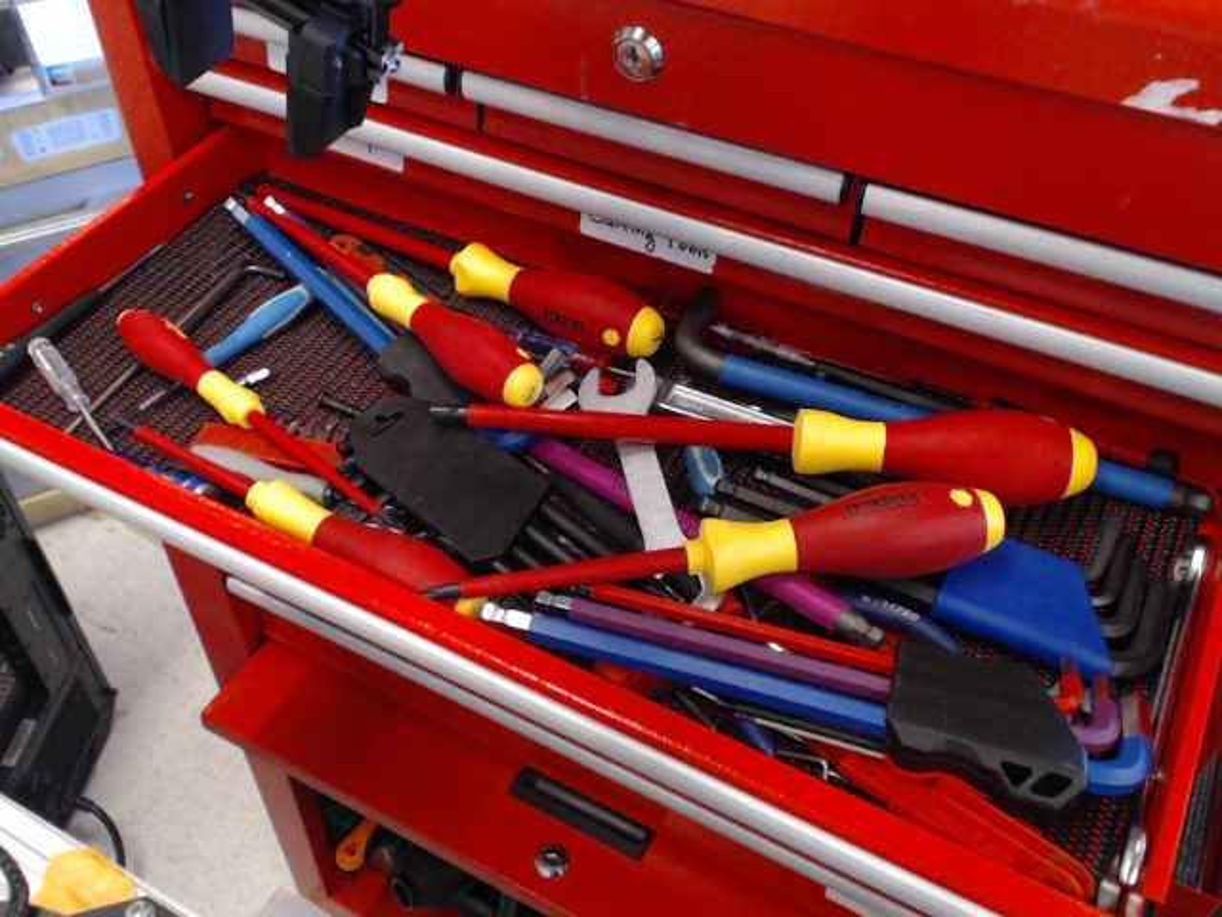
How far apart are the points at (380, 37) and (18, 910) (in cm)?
24.1
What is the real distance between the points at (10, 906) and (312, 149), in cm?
22.5
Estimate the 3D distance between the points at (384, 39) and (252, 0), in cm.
4.5
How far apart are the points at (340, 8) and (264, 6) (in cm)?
3.0
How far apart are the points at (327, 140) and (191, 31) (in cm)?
6.0
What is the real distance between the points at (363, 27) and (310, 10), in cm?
1.6
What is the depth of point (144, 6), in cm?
35.5
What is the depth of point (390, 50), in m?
0.333
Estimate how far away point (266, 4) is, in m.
0.340
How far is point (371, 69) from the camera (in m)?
0.336
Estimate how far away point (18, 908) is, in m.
0.259
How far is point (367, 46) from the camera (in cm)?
33.2
